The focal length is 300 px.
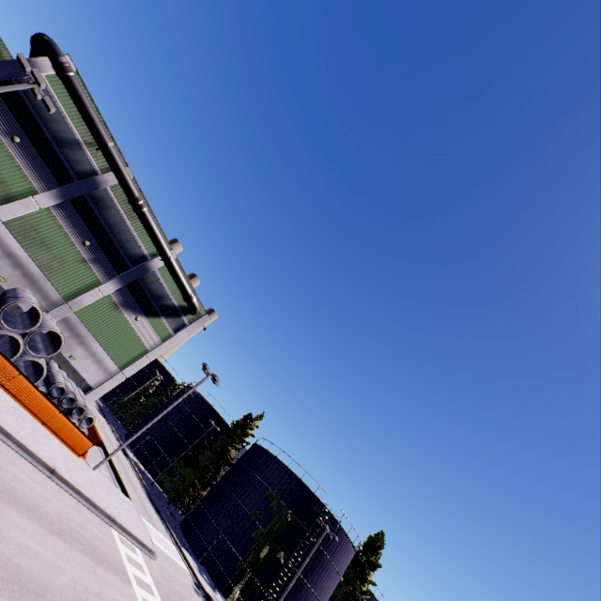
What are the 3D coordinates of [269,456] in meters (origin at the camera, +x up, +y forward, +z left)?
(-19.67, 37.81, 3.84)

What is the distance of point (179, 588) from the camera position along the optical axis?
19.9 meters

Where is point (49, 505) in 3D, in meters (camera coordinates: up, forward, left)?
(-8.65, 12.67, 10.59)

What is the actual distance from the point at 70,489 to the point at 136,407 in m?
45.9

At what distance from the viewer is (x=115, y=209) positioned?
87.2 feet

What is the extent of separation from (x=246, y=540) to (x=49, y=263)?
3217 centimetres

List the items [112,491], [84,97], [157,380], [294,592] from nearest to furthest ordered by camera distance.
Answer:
[112,491]
[84,97]
[294,592]
[157,380]

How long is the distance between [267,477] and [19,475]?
1108 inches

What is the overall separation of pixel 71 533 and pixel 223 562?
2388 centimetres

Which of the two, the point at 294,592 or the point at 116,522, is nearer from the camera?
the point at 116,522

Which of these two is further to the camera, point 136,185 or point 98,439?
point 136,185

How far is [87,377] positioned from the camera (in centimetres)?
2717

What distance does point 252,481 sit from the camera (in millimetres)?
35719

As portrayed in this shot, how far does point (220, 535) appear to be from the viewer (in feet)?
98.2

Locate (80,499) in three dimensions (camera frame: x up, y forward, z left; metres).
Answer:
(-10.40, 15.74, 11.54)

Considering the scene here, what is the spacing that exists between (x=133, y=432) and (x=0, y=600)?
157 feet

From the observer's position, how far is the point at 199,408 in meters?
49.7

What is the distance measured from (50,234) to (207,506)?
108ft

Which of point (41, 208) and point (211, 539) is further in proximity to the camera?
point (211, 539)

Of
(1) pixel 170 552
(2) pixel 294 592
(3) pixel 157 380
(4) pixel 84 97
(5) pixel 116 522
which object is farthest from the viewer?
(3) pixel 157 380

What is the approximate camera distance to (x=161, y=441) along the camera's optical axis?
151 ft

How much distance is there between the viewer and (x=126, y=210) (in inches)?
1064

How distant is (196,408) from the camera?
49.7 meters
